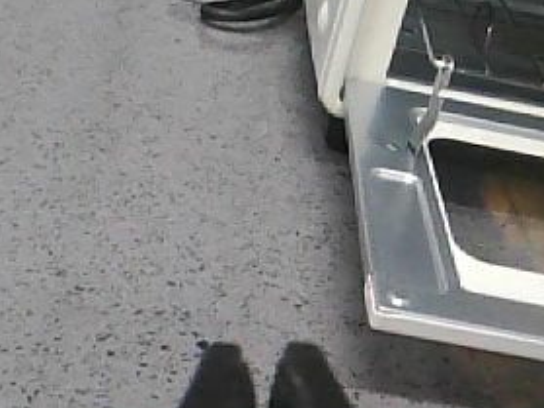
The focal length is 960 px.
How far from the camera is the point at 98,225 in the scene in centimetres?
36.1

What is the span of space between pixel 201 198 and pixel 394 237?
0.099 meters

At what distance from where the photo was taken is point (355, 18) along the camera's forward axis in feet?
1.354

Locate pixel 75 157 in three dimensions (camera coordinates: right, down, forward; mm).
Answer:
(-83, -20, 402)

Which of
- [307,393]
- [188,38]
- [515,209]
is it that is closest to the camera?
[307,393]

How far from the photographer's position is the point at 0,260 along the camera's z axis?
331 millimetres

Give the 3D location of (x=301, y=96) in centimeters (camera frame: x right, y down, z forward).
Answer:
(1.5, -5.7, 50.3)

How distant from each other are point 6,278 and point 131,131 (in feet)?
0.414

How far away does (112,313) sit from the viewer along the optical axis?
318 millimetres

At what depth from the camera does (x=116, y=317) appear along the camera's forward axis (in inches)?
12.52

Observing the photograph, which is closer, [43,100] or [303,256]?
[303,256]

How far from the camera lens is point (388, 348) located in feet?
1.095

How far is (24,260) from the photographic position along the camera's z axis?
0.333 m

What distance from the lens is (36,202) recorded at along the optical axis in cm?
36.7

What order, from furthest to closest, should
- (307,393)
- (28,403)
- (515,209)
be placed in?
(515,209) > (28,403) > (307,393)

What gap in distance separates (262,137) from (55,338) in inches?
7.04

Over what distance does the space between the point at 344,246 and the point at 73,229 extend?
10.6 cm

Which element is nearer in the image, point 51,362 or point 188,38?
point 51,362

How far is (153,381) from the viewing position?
296 mm

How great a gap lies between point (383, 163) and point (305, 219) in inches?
1.90

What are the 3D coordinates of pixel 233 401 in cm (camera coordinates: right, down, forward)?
(-0.4, 1.9, 9.6)

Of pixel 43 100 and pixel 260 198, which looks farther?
pixel 43 100

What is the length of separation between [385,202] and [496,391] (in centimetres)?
7.4
